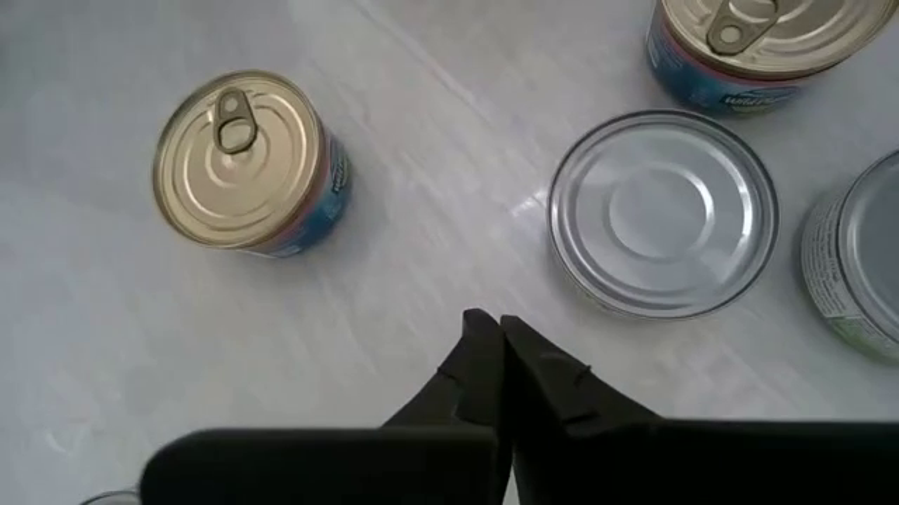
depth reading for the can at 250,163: 8.3 inches.
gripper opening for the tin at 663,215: 3.4 inches.
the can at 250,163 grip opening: 3.7 inches.
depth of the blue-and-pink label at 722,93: 7.4 inches.
